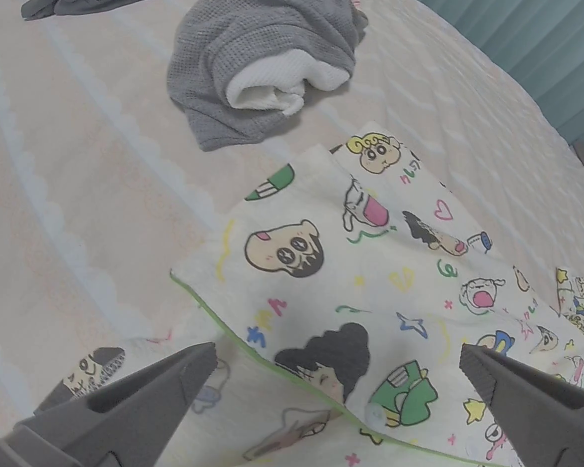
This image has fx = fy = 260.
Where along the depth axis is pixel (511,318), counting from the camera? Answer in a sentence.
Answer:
The distance from the camera to pixel (511,318) comes out to 176 mm.
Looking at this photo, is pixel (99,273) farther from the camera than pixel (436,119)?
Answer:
Nope
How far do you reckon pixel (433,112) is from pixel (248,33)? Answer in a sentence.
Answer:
Taking depth into account, pixel (433,112) and pixel (248,33) are 269 mm apart.
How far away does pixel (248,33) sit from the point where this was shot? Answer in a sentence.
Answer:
The photo places pixel (248,33) at a depth of 147 mm.
